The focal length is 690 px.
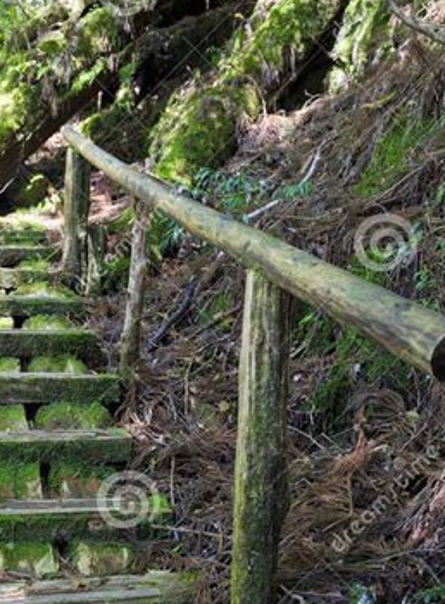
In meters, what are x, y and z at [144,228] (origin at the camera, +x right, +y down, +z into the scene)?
(-0.37, -0.33, 3.28)

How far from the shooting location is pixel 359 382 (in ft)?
8.81

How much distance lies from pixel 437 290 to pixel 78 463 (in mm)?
1519

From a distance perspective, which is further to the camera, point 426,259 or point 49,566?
point 426,259

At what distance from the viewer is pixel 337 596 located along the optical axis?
70.6 inches

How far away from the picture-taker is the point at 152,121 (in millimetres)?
6878

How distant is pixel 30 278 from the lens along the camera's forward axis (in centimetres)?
428

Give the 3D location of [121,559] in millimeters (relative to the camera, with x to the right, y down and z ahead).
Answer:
(-343, 883, 2267)

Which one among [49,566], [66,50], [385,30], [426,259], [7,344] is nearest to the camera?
[49,566]

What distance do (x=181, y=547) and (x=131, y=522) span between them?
8.3 inches

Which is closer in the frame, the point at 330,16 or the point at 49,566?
the point at 49,566

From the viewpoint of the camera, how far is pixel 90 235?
14.4ft

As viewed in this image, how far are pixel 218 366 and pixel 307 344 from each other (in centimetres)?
44

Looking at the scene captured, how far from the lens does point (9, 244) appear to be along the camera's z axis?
4.97 m

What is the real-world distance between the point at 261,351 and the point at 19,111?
16.5 ft

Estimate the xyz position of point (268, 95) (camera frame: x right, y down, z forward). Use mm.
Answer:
(326, -1528, 5541)

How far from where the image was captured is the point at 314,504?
2.21 m

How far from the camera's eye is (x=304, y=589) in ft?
6.05

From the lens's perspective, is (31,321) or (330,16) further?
(330,16)

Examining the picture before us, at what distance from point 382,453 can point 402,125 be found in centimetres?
192

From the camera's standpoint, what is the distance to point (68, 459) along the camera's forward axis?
8.84 ft

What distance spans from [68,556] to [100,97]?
5.83m

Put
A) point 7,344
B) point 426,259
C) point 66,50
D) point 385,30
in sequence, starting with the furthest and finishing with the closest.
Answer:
point 66,50
point 385,30
point 7,344
point 426,259
